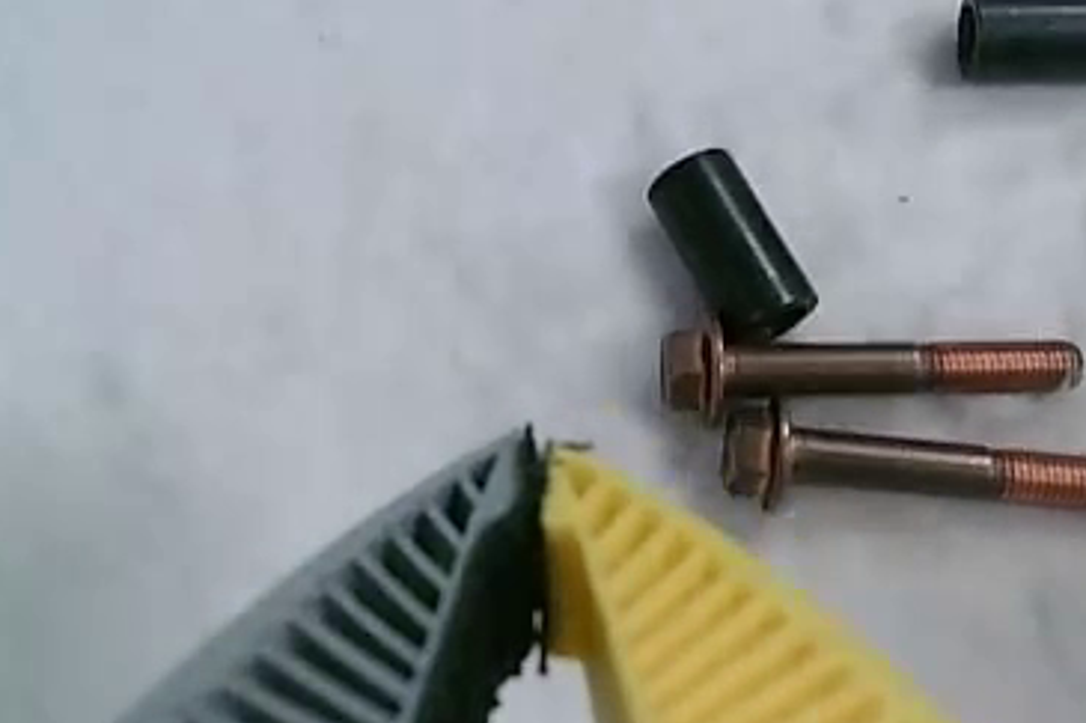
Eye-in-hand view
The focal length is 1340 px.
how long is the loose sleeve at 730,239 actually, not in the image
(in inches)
1.4 inches.
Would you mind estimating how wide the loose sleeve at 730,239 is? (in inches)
0.7 inches.
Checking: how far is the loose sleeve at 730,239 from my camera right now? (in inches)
9.2 inches.
